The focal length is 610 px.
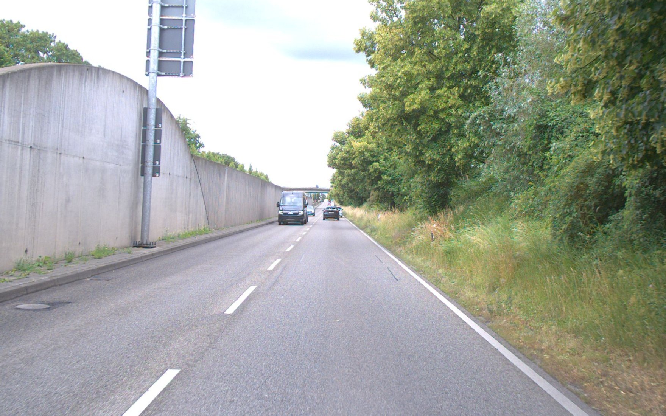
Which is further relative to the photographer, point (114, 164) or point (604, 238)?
point (114, 164)

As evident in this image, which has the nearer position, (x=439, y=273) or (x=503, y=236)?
(x=503, y=236)

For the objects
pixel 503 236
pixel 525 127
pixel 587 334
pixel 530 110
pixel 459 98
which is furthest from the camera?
pixel 459 98

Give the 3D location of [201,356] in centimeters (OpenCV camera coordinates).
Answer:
(-135, 145, 632)

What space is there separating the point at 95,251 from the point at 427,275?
817cm

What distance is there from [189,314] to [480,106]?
49.3 ft

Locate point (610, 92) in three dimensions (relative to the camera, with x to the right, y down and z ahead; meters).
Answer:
(2.97, -1.18, 6.47)

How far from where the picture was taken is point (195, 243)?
22180 mm

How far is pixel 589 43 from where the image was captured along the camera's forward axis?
213 inches

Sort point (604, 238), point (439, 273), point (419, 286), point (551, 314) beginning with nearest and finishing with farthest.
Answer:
point (551, 314) < point (604, 238) < point (419, 286) < point (439, 273)

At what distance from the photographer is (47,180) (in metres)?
12.8

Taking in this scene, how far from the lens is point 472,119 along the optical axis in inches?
713

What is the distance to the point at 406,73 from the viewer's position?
2156 cm

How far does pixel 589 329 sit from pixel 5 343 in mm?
6681

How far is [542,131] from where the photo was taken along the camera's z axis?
15558 millimetres

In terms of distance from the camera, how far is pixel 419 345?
6884 mm

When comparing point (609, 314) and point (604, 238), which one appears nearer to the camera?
point (609, 314)

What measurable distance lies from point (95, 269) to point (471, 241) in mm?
8373

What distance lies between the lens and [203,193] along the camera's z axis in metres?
27.7

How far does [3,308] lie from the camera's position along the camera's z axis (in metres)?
8.92

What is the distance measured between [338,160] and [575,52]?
37.6m

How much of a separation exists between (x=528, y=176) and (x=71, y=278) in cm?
1147

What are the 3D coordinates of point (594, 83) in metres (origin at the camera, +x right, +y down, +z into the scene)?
(2.83, -1.29, 6.55)
